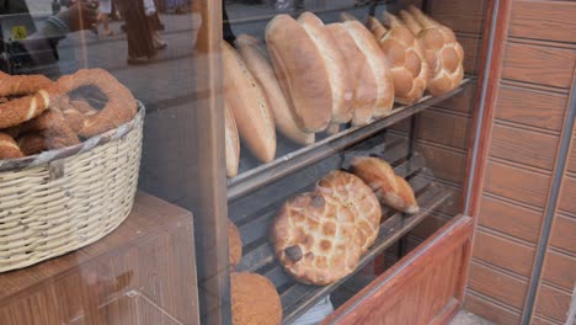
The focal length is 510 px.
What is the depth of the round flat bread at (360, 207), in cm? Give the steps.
Opposite edges: (327, 174), (375, 239)
Real size ≈ 25.5 cm
Size in pixels = √((375 − 327)² + (239 − 174)²) = 81 px
Depth = focal length × real size / size in pixels = 510 × 25.5 / 81 = 160.6 cm
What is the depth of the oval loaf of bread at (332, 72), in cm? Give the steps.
Opposite edges: (309, 11), (346, 122)
Real size ≈ 30.1 cm
Size in pixels = √((346 − 309)² + (122 − 11)²) = 117 px
Depth = focal length × real size / size in pixels = 510 × 30.1 / 117 = 131.2 cm
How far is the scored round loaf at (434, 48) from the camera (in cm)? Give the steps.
Opposite edges: (412, 5), (446, 92)
Real size ≈ 32.1 cm
Size in pixels = √((446 − 412)² + (92 − 5)²) = 93 px
Depth = focal length × real size / size in pixels = 510 × 32.1 / 93 = 176.0 cm
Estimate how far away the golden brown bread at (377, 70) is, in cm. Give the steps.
Opposite edges: (355, 19), (386, 114)
Real size ≈ 29.1 cm
Size in pixels = √((386 − 355)² + (114 − 19)²) = 100 px
Depth = focal length × real size / size in pixels = 510 × 29.1 / 100 = 148.4 cm
